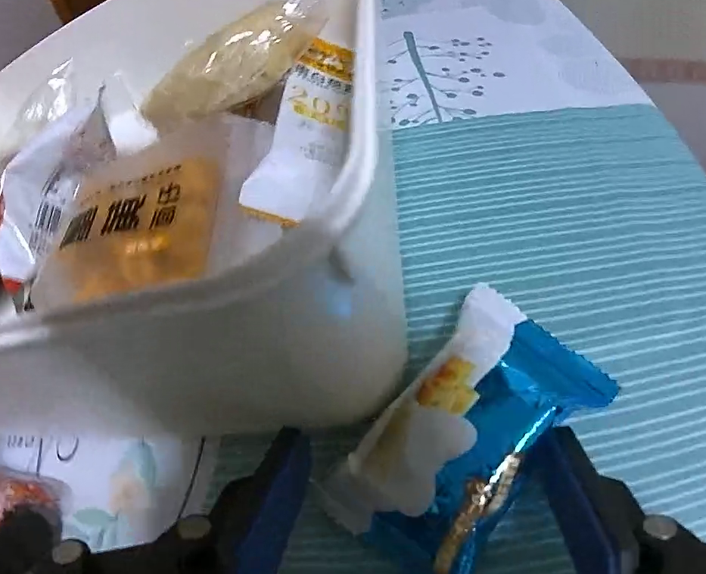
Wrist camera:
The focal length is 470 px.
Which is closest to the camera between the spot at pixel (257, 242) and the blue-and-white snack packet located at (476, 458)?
the blue-and-white snack packet located at (476, 458)
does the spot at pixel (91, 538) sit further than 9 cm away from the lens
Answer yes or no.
yes
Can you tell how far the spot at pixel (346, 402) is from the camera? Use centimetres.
11.5 cm
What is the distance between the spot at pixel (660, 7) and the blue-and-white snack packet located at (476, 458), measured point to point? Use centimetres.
86.3 cm
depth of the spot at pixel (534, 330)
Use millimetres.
116 mm
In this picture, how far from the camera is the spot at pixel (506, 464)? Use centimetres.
9.8 cm
